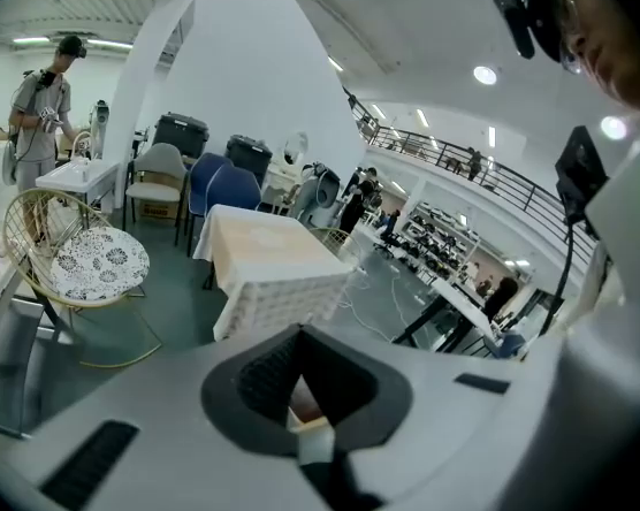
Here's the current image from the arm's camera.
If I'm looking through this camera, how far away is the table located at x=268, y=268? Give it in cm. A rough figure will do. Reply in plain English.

The table located at x=268, y=268 sits 63 centimeters from the camera.

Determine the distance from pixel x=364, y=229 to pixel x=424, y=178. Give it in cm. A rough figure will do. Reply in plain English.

In the real scene, pixel x=364, y=229 and pixel x=424, y=178 are separated by 231 centimeters, point to point.

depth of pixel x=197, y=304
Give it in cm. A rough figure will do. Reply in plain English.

In camera coordinates, pixel x=197, y=304 has a depth of 96 centimeters.

